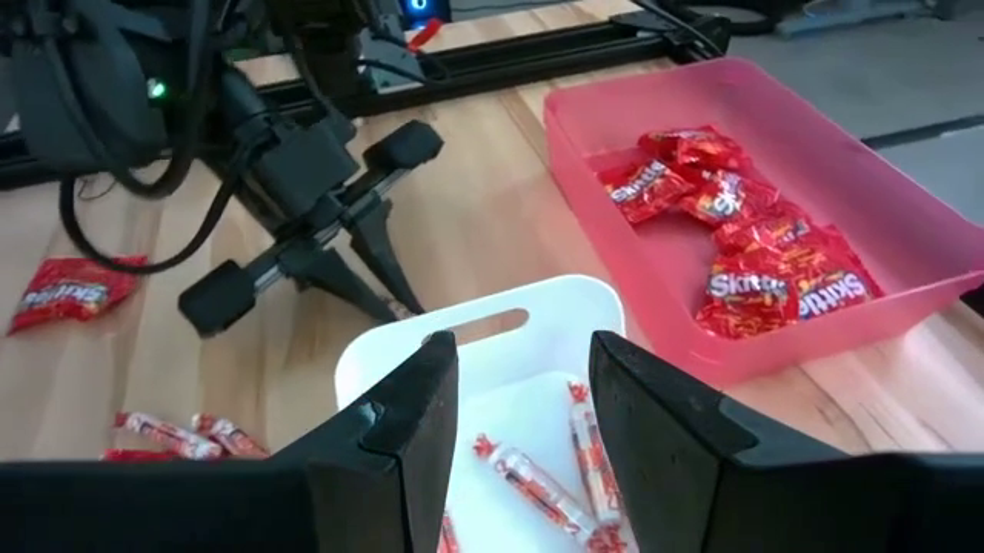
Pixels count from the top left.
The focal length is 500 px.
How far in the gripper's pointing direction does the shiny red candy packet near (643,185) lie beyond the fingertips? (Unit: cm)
30.0 centimeters or so.
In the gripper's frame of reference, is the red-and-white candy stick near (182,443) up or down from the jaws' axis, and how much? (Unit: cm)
It's 12.9 centimeters down.
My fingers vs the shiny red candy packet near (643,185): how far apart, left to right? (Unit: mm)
Best guess: 111 millimeters right.
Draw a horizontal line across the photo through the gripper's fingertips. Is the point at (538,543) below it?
Yes.
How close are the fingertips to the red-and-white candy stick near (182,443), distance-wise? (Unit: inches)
10.1 inches, roughly.
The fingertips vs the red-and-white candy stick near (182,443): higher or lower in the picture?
The fingertips are higher in the picture.
